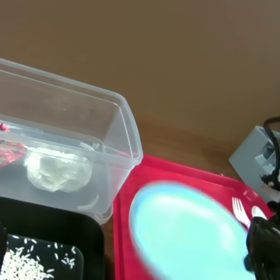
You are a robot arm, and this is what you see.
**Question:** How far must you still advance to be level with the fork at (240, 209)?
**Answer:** 267 millimetres

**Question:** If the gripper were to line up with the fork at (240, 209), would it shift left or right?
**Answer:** right

